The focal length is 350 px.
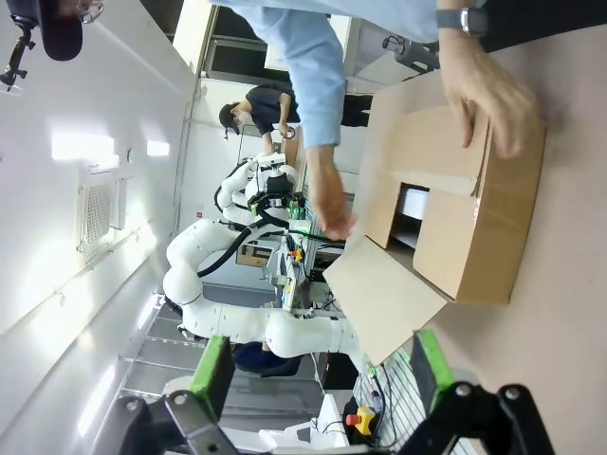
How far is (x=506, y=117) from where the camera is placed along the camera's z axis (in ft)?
0.998

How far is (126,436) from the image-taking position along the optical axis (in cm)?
7.8

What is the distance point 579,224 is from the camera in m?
0.297

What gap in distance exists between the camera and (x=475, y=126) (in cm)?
37.7

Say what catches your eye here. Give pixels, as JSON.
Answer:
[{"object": "box", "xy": [469, 227]}]

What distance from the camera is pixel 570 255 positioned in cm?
31.2

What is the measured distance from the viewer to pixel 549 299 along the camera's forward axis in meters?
0.336

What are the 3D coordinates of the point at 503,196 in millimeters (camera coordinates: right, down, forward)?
(244, -50, 360)

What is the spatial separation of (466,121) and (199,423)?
16.37 inches

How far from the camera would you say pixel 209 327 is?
0.929 m

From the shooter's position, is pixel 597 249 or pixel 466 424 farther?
pixel 597 249

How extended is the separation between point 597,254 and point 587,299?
0.164ft

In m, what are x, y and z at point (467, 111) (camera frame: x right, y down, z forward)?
(0.205, -0.154, 0.365)

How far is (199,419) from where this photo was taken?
8.9 cm

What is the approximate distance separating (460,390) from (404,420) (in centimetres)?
67.7

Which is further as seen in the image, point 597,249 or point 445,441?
point 597,249

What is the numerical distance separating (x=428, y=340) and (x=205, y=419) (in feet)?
0.290
